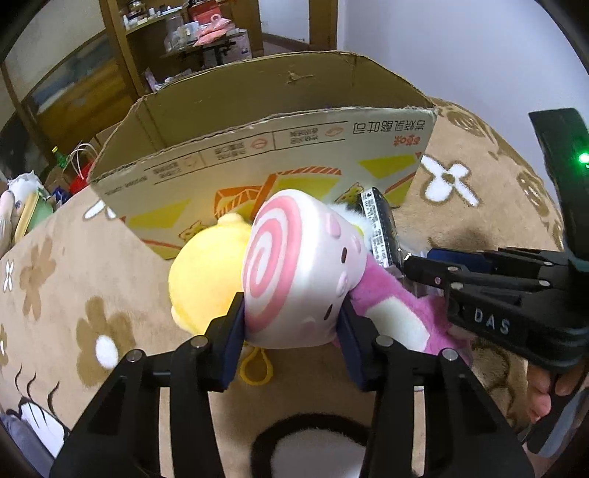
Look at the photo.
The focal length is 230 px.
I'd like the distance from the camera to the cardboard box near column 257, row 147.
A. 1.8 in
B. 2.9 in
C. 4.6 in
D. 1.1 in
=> C.
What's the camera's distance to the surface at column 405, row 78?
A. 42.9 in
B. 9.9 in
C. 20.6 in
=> A.
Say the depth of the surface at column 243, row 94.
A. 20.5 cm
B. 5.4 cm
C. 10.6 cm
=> A.
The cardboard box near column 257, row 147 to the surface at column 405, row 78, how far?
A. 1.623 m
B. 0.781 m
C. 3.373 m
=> A.
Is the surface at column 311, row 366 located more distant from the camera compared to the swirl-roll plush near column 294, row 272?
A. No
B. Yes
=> B.
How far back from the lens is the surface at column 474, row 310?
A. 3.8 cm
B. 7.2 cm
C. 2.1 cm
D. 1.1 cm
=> B.
